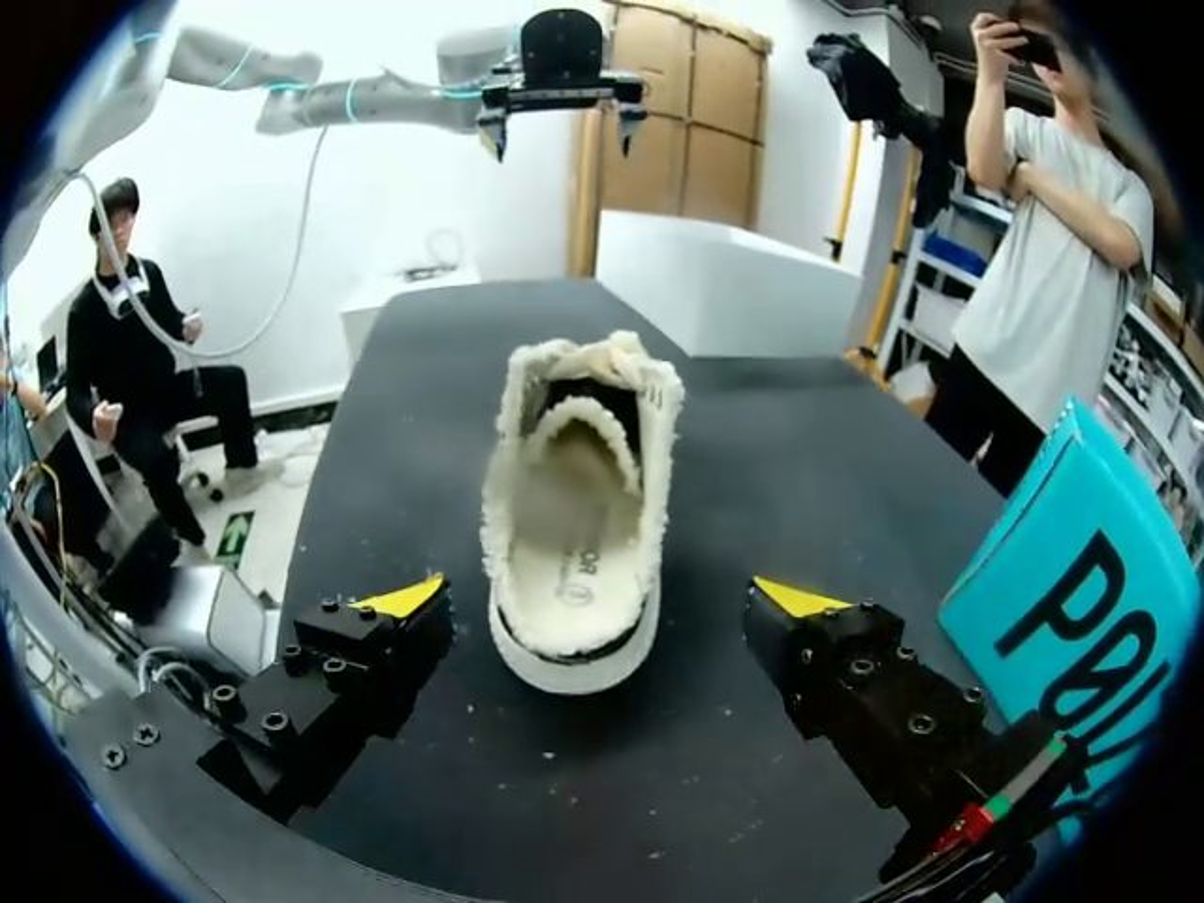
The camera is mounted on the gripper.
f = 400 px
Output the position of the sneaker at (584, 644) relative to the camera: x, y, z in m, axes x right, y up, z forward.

(-0.006, -0.070, 0.128)

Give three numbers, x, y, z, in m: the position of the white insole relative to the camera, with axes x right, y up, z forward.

(-0.012, -0.054, 0.181)

